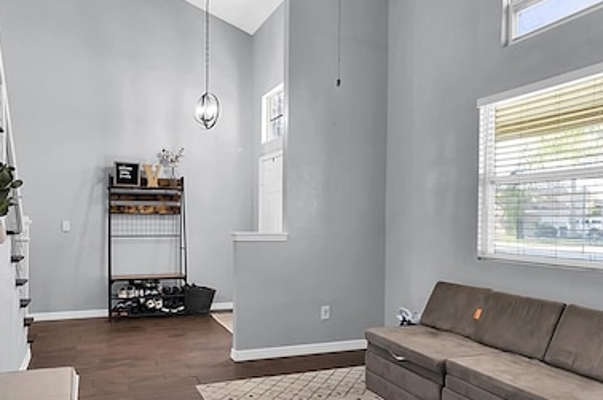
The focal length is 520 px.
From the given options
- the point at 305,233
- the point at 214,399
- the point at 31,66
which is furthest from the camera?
the point at 31,66

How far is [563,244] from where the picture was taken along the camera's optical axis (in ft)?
11.0

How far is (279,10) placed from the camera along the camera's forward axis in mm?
6583

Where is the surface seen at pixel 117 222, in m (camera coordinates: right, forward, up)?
(-2.37, 6.57, -0.29)

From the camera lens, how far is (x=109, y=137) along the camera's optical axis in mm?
6557

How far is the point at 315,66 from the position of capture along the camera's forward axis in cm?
489

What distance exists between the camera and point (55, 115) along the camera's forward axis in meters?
6.28

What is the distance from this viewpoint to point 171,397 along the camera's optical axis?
3569 millimetres

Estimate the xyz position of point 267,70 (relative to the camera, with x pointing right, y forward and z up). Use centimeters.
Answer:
(-47, 701, 172)

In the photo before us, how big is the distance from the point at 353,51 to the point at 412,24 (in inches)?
23.0

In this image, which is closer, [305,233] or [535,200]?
[535,200]

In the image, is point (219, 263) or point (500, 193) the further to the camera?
point (219, 263)

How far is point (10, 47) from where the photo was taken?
6.06m

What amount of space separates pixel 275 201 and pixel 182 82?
80.7 inches

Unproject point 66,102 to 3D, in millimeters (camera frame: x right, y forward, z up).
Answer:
(-2894, 6333, 1189)

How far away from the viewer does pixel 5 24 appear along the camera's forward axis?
605 centimetres

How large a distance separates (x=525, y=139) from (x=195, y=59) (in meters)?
4.79

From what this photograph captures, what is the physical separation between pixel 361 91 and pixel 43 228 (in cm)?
412

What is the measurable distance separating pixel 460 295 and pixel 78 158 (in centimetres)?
485

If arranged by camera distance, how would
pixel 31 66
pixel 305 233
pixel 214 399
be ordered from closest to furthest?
pixel 214 399, pixel 305 233, pixel 31 66

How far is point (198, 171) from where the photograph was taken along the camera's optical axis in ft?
23.3

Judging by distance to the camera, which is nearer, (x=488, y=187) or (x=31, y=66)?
(x=488, y=187)

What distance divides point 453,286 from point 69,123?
16.2 feet
